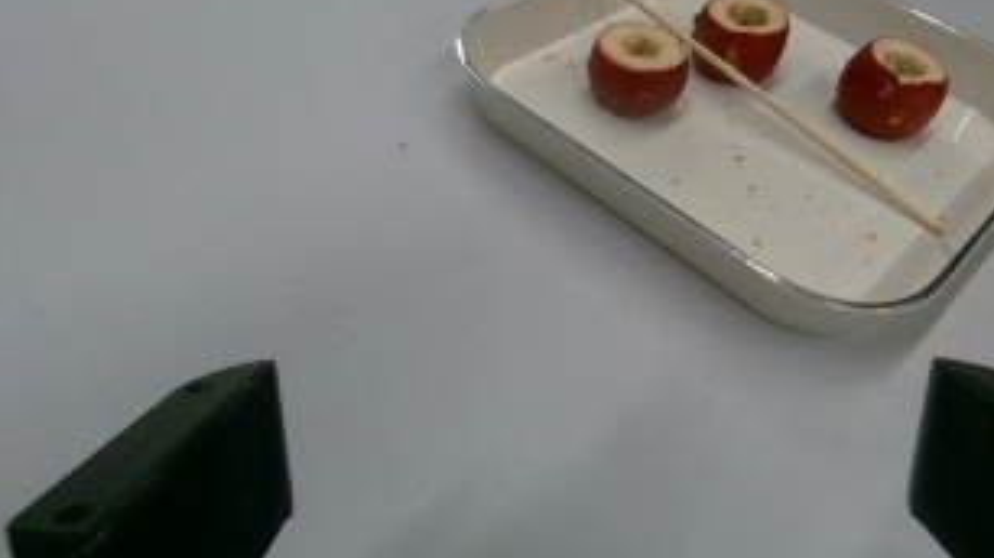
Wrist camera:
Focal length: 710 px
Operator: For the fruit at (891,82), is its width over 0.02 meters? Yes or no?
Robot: yes
